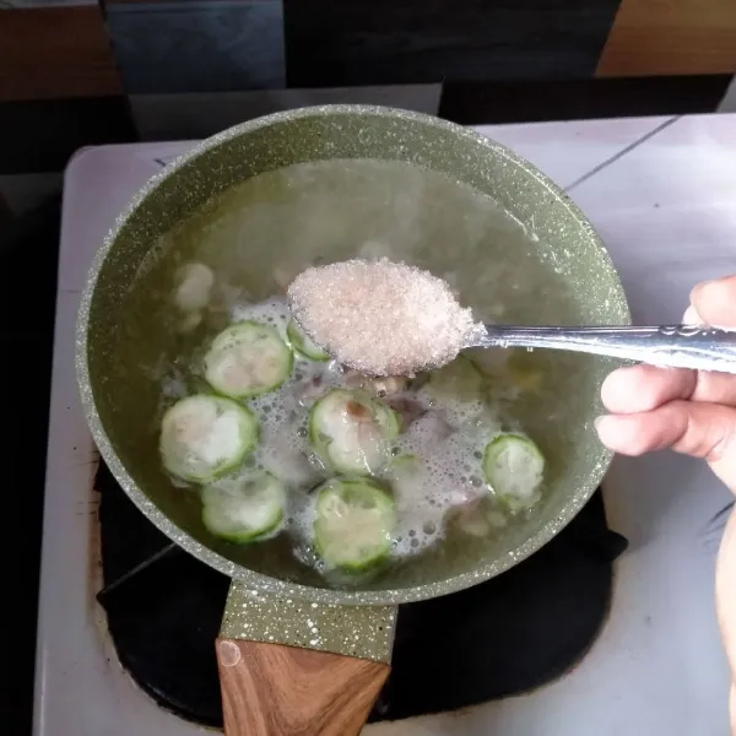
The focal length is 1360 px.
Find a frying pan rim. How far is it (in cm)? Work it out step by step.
Location: (286, 585)
Edge pixels: (227, 129), (418, 600)
Size in the image = sqrt((418 - 227)^2 + (600 - 129)^2) = 508 px
Real size ≈ 17.6 cm
Distance = focal length * real size / size in the image = 1360 * 17.6 / 508 = 47.1 cm
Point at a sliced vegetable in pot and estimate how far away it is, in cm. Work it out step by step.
Location: (206, 437)
Edge pixels: (161, 454), (255, 418)
Size in the image = sqrt((255 - 161)^2 + (454 - 418)^2) = 101 px
Real size ≈ 3.9 cm
Distance = focal length * real size / size in the image = 1360 * 3.9 / 101 = 52.5 cm
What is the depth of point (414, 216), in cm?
57.5
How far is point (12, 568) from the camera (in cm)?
60.6
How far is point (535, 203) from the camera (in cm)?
54.0
